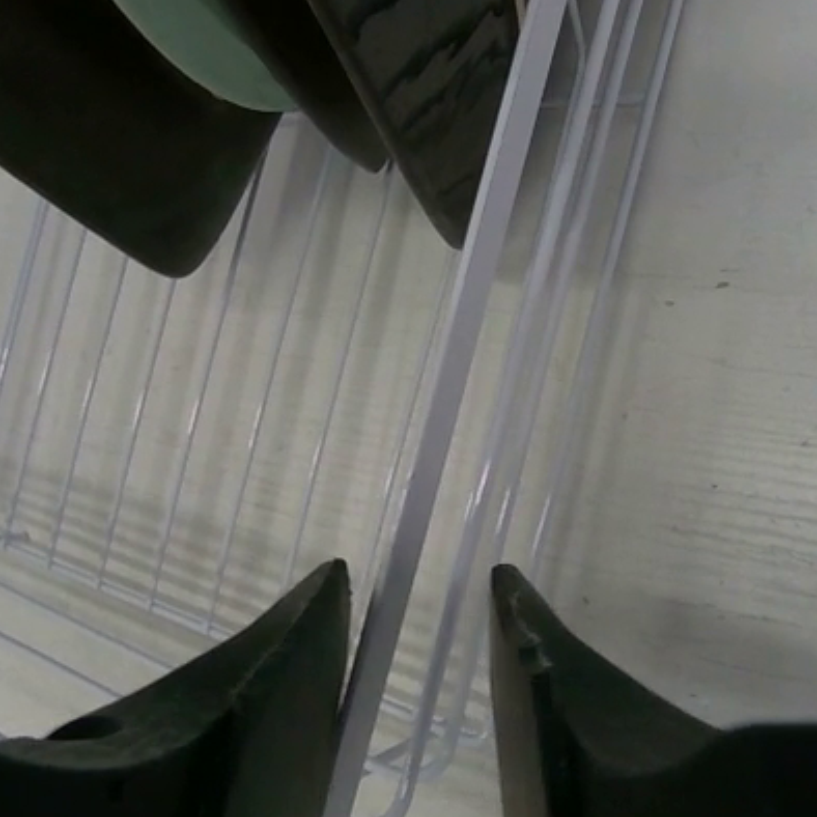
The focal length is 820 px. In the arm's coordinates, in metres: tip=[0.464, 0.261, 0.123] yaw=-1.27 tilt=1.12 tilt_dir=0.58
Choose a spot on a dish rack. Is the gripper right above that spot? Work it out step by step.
Dish rack: pixel (127, 451)
Going straight down, the gripper lands at: (418, 583)
Offset right in the image ≈ -0.205 m
Offset up in the image ≈ 0.064 m
Image right, in the arm's axes = (cos(yaw), sin(yaw)) = (cos(-1.27), sin(-1.27)) = (0.296, -0.955)
Image up, in the arm's axes = (-sin(yaw), cos(yaw)) = (0.955, 0.296)
Move = offset right × image right + offset up × image up = -0.205 × (0.296, -0.955) + 0.064 × (0.955, 0.296) = (0.000, 0.215) m
New position = tip + move = (0.464, 0.261) + (0.000, 0.215) = (0.464, 0.476) m
Length of the move = √(0.000² + 0.215²) = 0.215 m
Lined up (within 0.02 m)? 0.215 ≥ 0.02, so no
